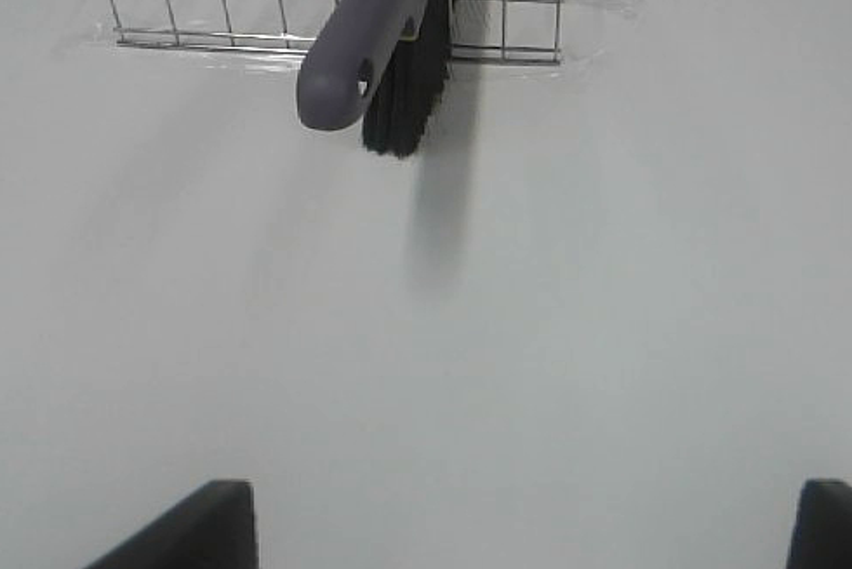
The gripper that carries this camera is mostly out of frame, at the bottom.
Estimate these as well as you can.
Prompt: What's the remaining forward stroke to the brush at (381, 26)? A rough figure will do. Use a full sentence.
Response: The axial distance from the jaws to the brush at (381, 26) is 31 cm.

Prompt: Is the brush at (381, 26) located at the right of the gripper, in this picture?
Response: no

